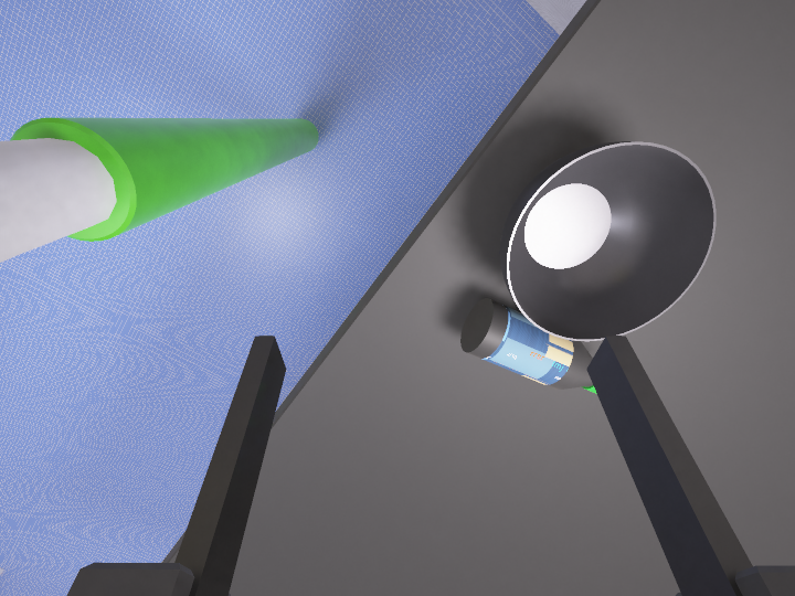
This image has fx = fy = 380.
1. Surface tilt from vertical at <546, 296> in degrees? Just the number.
36
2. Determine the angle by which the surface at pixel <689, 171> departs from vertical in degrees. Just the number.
3
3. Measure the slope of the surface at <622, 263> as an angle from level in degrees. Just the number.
48
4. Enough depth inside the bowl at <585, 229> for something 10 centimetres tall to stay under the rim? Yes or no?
no
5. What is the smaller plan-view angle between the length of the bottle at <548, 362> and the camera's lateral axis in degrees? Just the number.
26
